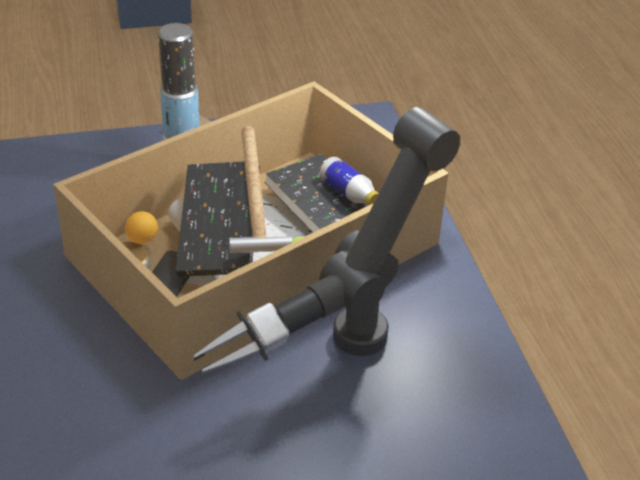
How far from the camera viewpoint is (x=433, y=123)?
1651mm

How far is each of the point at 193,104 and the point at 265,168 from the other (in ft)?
0.763

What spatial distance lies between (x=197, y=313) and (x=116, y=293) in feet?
0.725

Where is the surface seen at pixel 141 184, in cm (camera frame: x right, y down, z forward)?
(-34.1, -10.6, 202.4)

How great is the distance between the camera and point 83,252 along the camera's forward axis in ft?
6.296

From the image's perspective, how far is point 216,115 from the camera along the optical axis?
359.1 cm

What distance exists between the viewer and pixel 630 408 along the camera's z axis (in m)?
2.636

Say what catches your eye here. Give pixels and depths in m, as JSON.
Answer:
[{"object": "hammer", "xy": [255, 205], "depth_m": 1.915}, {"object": "bottle", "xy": [348, 181], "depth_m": 2.045}]

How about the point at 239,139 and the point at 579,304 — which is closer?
the point at 239,139

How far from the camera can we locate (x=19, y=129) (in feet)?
11.447

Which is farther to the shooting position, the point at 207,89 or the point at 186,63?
the point at 207,89

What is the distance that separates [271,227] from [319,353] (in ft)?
1.155

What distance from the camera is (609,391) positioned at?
105.40 inches

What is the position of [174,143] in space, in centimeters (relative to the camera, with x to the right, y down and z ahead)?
(-27.8, -18.4, 202.3)

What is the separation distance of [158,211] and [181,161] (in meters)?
0.113

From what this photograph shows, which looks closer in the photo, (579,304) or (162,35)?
(162,35)

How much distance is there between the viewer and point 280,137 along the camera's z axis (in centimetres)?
220.7

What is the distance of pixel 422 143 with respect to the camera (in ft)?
5.380
